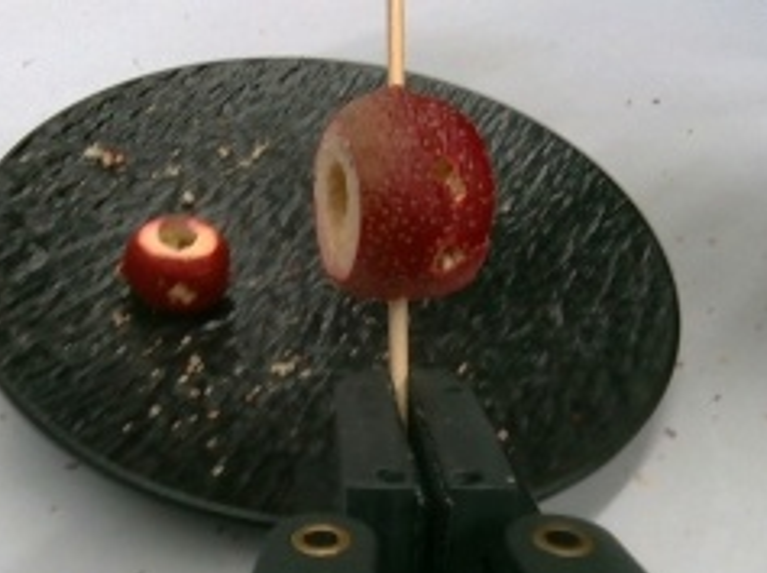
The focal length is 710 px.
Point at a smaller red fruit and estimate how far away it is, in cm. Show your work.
Location: (176, 260)
Edges: (124, 263), (228, 263)
Span in the image = 228 - 124 = 104 px
True span ≈ 2.8 cm
Depth = focal length × true span / span in the image = 710 × 2.8 / 104 = 19.1 cm
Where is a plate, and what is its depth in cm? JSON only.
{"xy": [545, 325], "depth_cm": 20.6}
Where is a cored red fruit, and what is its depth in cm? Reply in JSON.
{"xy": [409, 195], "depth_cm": 7.7}
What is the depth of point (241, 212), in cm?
23.3
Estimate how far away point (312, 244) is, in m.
0.23
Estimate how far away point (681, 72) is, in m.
0.36
